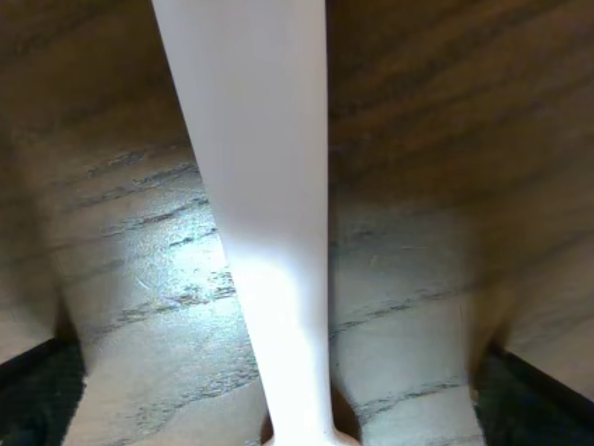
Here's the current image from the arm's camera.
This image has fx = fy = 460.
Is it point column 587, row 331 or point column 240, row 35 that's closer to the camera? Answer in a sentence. Point column 240, row 35 is in front.
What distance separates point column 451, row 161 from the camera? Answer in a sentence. The depth is 2.9 inches.
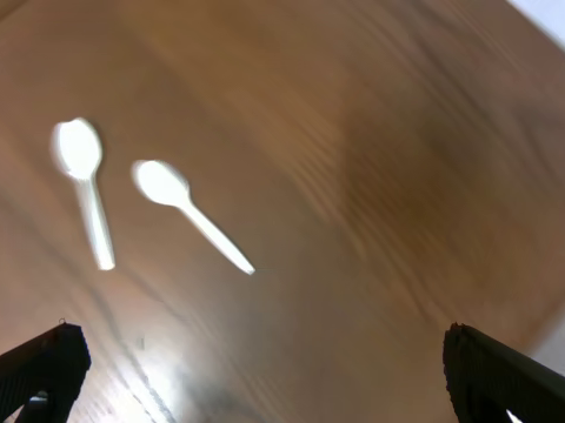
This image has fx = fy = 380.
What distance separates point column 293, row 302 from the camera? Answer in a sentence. The depth is 15.7 inches.
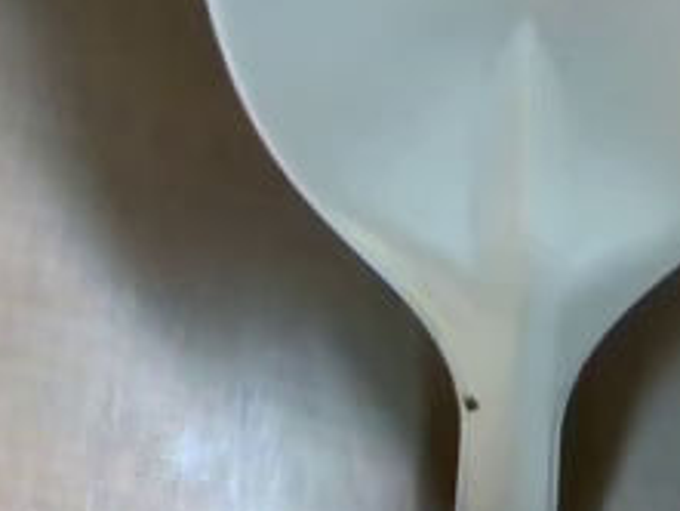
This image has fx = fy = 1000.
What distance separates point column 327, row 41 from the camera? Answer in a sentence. The depth is 2.6 inches.
